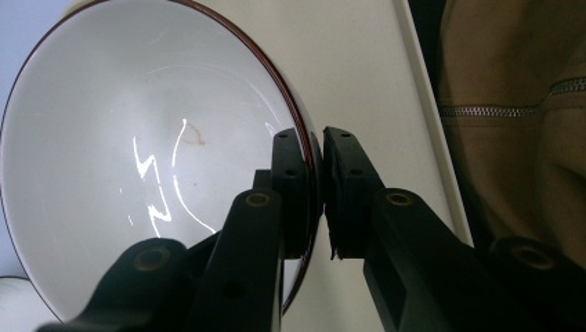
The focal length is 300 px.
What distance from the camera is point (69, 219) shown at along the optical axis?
0.154 metres

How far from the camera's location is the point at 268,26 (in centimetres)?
22.1

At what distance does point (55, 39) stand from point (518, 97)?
0.894 ft

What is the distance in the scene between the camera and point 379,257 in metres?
0.074

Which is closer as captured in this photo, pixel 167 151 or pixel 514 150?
pixel 167 151

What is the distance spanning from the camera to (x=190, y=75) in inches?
5.13

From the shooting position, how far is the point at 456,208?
7.79 inches

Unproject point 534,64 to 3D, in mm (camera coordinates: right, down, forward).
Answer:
(165, -70, 203)

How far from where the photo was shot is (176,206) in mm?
162

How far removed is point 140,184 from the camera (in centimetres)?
16.1

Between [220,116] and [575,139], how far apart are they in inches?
7.50

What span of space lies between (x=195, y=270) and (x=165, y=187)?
0.352ft

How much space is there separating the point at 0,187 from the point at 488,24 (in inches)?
12.17

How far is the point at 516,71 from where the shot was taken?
0.210 metres

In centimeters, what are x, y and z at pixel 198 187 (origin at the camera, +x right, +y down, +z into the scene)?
(-5.0, 1.1, 15.8)

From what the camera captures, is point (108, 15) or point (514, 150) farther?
point (514, 150)

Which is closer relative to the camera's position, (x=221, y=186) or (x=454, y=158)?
(x=221, y=186)
